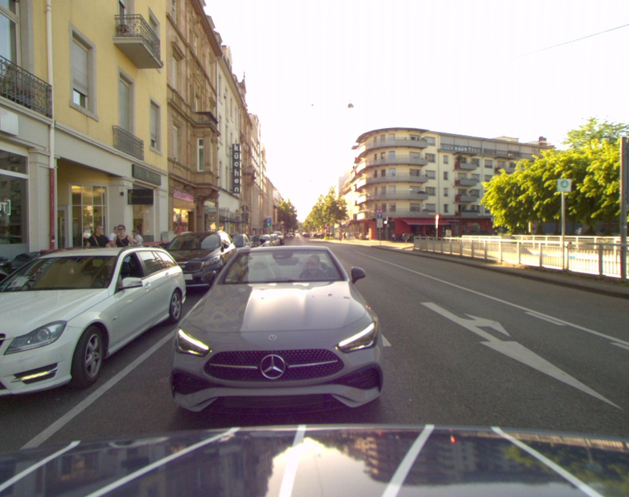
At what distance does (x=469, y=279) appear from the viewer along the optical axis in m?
13.3

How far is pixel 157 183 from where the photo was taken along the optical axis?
55.9 feet

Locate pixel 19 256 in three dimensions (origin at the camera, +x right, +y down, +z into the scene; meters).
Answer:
(-7.35, 0.18, 9.15)

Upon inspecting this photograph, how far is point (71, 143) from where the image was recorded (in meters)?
10.8

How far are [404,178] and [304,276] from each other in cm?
5764

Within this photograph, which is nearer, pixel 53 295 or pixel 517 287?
pixel 53 295

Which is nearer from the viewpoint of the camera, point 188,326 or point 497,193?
point 188,326

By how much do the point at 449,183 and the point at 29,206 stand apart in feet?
212

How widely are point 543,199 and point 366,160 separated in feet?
138

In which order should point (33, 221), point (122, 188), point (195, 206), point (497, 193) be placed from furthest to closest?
point (497, 193)
point (195, 206)
point (122, 188)
point (33, 221)

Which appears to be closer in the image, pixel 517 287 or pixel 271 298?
pixel 271 298

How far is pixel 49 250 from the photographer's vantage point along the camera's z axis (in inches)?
384

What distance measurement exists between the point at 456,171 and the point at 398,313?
6453cm

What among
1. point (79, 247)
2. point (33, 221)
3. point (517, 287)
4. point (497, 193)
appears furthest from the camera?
point (497, 193)

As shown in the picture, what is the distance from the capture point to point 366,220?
229 ft

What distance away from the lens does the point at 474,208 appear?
6768cm

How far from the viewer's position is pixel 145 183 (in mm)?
15994

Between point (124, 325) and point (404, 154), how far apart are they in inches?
2400

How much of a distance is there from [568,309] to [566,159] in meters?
24.4

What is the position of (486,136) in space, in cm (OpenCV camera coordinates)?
(3052, -2004, 6801)

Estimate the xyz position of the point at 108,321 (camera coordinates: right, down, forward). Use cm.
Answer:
(-243, 85, 436)

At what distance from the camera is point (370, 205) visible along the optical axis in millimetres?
64709

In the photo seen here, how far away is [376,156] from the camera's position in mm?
63382
